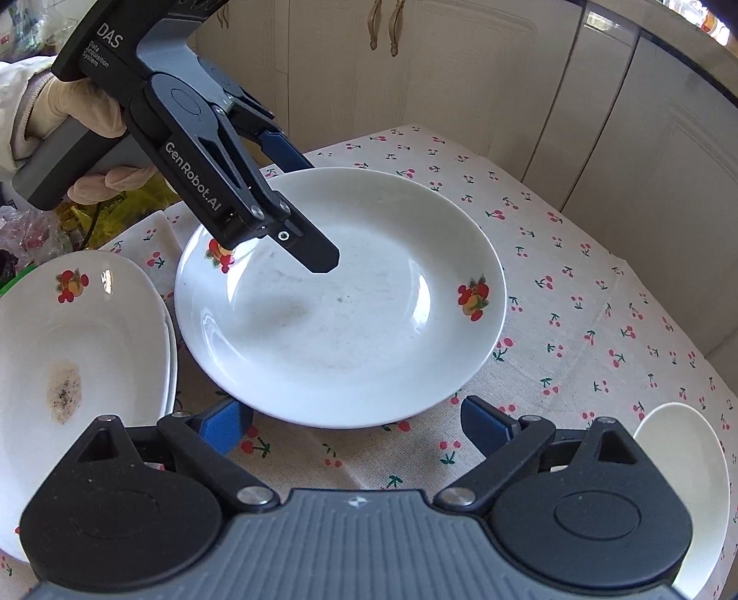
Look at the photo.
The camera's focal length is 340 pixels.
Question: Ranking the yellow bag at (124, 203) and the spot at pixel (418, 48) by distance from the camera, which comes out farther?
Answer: The yellow bag at (124, 203)

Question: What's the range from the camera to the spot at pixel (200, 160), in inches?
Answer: 4.2 in

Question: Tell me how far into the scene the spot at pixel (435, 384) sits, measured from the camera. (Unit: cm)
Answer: 15.1 cm

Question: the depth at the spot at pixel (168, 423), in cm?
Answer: 8.1 cm

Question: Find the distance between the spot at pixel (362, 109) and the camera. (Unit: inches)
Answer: 27.8 in

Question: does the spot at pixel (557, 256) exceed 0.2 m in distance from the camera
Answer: Yes

